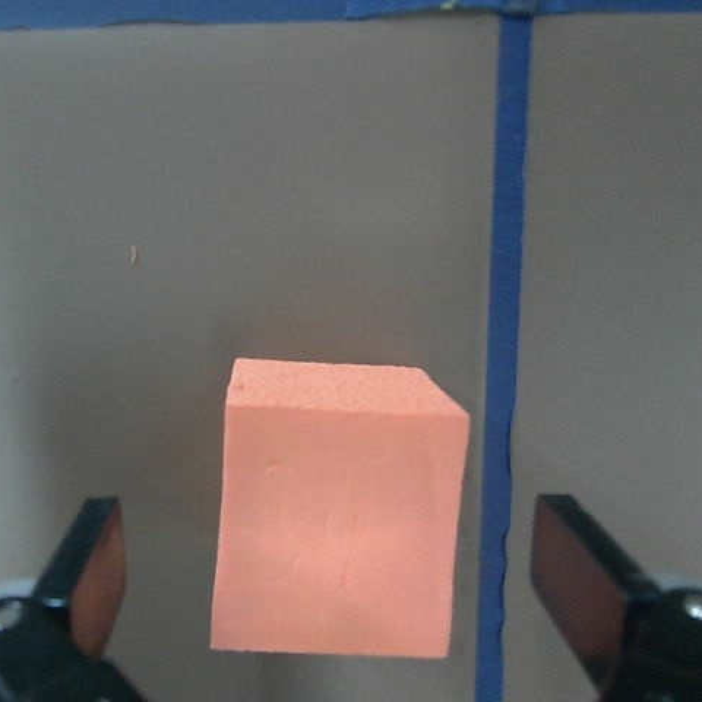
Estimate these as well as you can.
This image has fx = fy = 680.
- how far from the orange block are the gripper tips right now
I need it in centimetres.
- 1.4cm
